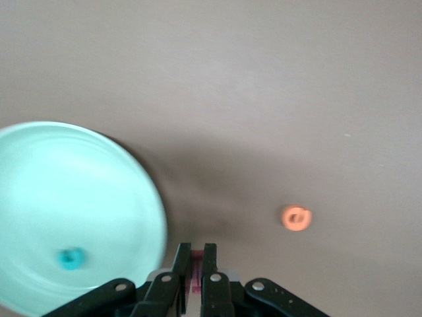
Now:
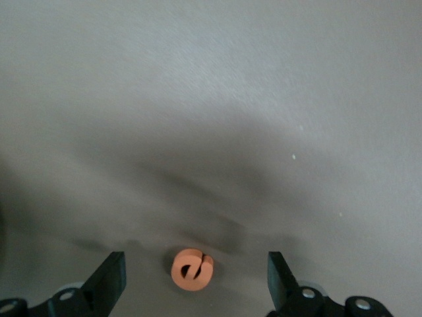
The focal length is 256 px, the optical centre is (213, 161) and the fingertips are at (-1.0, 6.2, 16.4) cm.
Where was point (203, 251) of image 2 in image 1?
[300, 205]
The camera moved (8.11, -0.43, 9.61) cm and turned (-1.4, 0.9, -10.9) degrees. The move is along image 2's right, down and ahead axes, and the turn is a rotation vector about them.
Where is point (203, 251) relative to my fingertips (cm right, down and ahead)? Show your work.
Same point in image 1: (300, 205)
Lens distortion: small
Without the rotation = (300, 205) rotated by (1.4, -0.9, 10.9) degrees = (286, 214)
Parallax in x = 286 − 203 = 83 px
Pixels from centre = 286 − 213 = 73 px
Depth = (focal length × move right − pixels from centre × move ahead) / parallax = (256 × 8.11 − 73 × 9.61) / 83 = (2076.16 − 701.53) / 83 = 1374.63 / 83 = 16.6 cm
Right of the camera = (x − centre x) × depth / focal length = (203 − 213) × 16.6 / 256 = -0.6 cm
Down from the camera = (y − centre y) × depth / focal length = (251 − 161) × 16.6 / 256 = 5.8 cm
Offset = (right, down, depth) − fingertips = (-0.6, 5.8, 16.6) − (-1.0, 6.2, 16.4) = (0.4, -0.4, 0.2) cm
Between the fingers? yes
